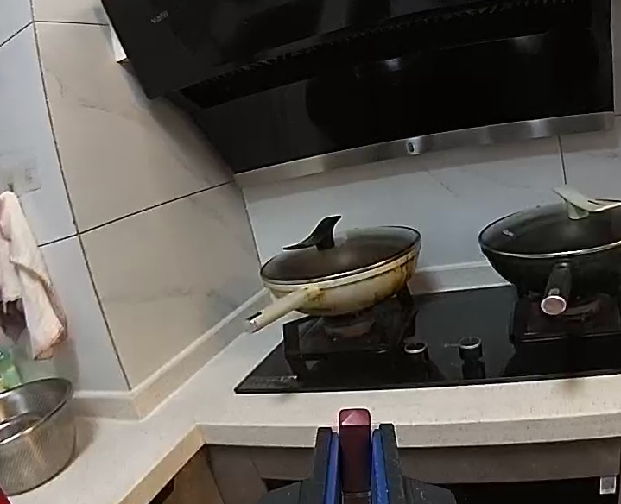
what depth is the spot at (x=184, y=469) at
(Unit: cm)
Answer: 82
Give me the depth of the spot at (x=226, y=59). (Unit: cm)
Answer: 95
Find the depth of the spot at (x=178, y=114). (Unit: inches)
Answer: 46
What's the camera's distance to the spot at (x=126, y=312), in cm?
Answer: 95
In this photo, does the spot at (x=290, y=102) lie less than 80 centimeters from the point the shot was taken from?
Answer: no
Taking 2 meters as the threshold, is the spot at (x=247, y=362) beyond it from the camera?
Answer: no
